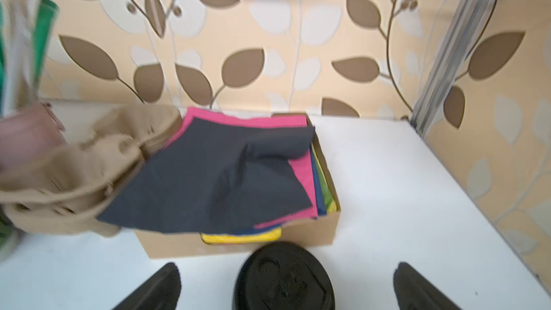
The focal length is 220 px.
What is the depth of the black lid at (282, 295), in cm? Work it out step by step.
Physical span ≈ 8.3 cm
Edge pixels: (233, 295), (334, 295)
Apparent span = 334 - 233 = 101 px
Depth = focal length * physical span / apparent span = 220 * 8.3 / 101 = 18.1 cm
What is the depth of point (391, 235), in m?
0.272
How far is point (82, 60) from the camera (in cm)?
47.6
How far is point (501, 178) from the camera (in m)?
0.351
